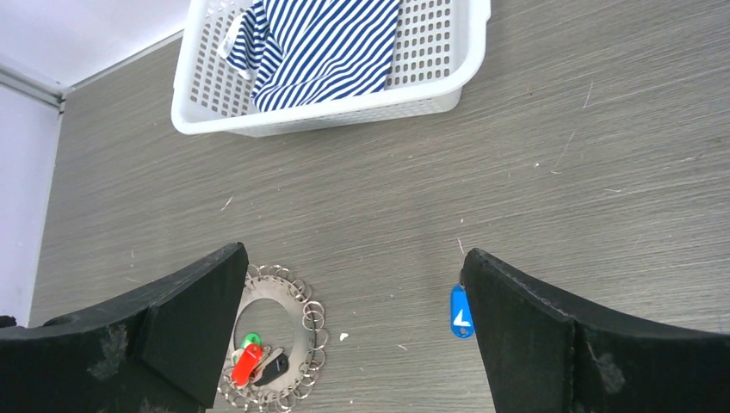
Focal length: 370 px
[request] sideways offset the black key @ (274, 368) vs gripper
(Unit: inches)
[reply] 3.6 in left
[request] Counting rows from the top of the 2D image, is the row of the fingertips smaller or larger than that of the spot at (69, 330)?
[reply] smaller
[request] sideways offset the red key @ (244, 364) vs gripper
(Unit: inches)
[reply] 5.0 in left
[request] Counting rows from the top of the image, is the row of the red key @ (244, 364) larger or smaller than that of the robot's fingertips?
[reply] larger
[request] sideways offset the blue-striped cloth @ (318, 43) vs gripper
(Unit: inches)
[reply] 1.8 in left
